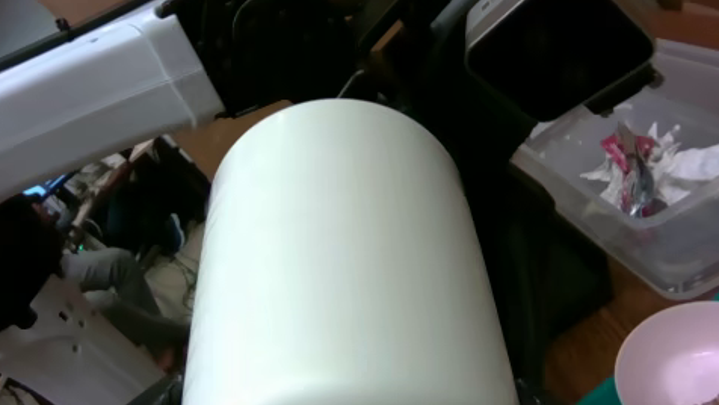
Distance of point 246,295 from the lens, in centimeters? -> approx. 8.5 centimeters
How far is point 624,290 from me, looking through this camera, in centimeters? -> approx. 46.8 centimeters
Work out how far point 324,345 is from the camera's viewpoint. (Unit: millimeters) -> approx. 75 millimeters
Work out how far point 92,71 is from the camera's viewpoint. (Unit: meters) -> approx. 0.213 meters
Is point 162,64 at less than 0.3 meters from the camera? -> yep
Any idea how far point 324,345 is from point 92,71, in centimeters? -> approx. 19.5 centimeters
